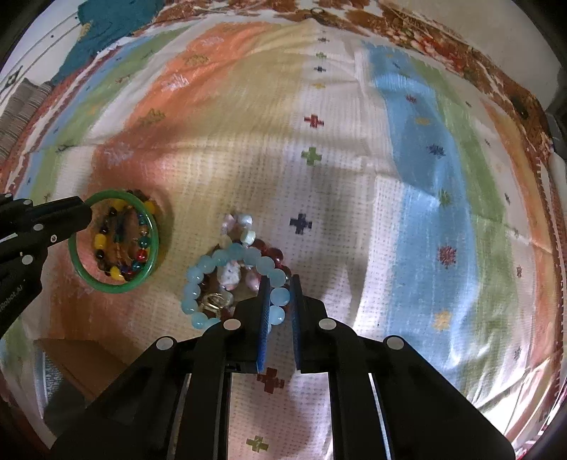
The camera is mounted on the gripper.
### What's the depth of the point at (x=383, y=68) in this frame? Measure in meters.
0.255 m

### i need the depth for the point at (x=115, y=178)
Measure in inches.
6.5 in

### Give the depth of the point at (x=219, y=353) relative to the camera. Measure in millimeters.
61 mm

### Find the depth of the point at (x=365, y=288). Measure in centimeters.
14.7 cm

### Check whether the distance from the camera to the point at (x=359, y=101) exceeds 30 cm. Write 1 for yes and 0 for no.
0

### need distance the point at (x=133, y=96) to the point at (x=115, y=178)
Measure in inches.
6.0 in

